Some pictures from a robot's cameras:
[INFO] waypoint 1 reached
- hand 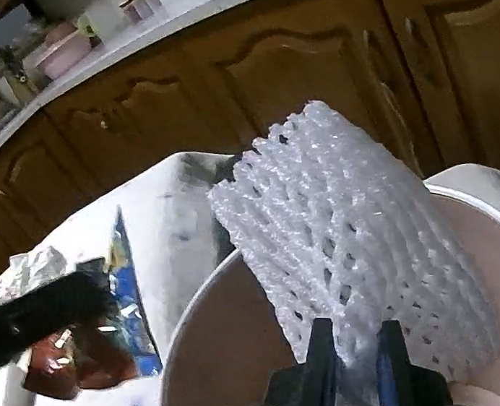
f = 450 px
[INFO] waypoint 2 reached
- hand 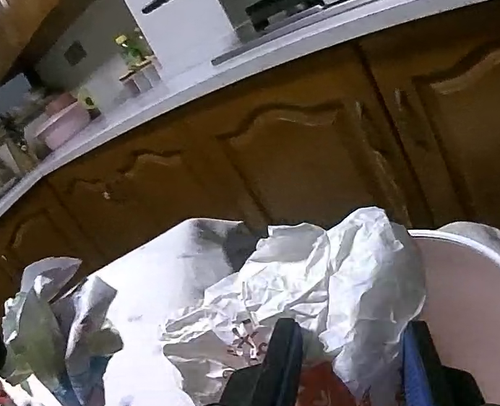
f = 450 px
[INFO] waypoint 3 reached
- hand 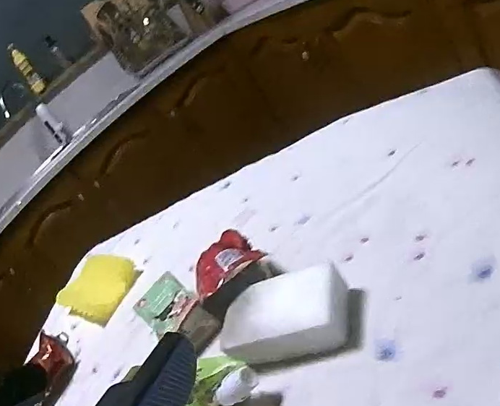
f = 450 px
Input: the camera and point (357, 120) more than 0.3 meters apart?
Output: Yes.
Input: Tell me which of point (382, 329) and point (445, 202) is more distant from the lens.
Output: Point (445, 202).
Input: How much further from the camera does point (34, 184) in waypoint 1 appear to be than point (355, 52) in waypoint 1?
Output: 0.838 meters.
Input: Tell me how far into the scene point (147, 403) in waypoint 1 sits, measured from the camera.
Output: 0.252 meters.
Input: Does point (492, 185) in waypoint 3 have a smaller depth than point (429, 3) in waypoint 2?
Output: Yes.
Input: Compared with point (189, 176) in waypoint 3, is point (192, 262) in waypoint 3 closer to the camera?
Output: Yes.
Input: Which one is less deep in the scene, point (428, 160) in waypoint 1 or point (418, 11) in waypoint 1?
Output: Point (418, 11) in waypoint 1.
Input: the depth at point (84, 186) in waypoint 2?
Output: 1.423 meters.
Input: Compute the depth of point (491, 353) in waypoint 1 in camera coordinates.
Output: 0.129 meters.
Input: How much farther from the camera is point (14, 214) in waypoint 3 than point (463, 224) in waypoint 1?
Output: 1.095 meters.
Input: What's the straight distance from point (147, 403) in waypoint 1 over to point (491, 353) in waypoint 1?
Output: 0.205 meters.
